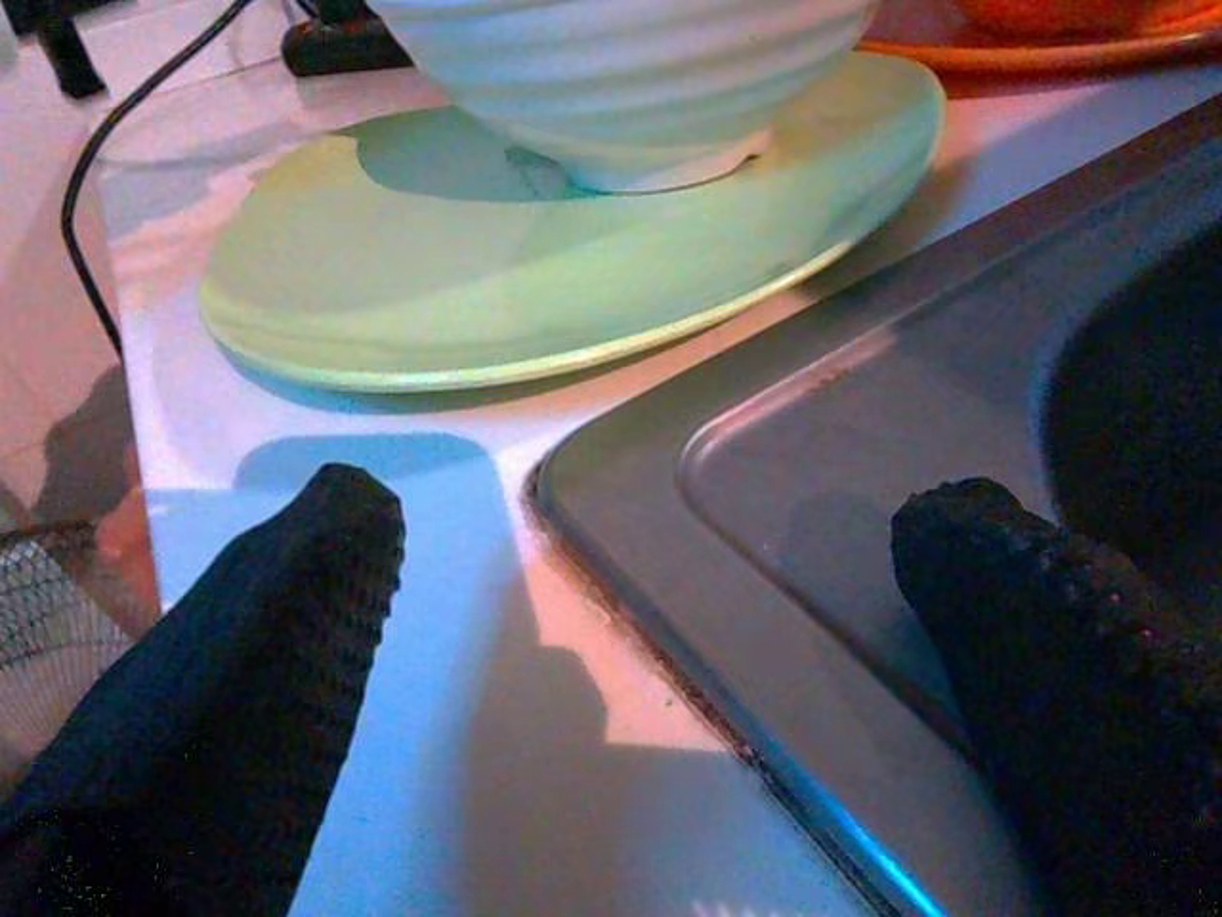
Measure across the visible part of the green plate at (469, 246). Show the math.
Real size ~ 19.7 cm
Edge pixels: (203, 281), (913, 188)
Size in the image = sqrt((913 - 203)**2 + (281 - 188)**2) = 716 px
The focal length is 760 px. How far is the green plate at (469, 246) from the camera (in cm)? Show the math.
Distance from the camera = focal length * real size / size in the image = 760 * 19.7 / 716 = 20.9 cm
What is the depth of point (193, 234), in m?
0.311
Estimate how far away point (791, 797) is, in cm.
9.4
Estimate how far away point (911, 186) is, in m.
0.184
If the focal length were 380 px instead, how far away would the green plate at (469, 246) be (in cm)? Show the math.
Distance from the camera = focal length * real size / size in the image = 380 * 19.7 / 716 = 10.5 cm
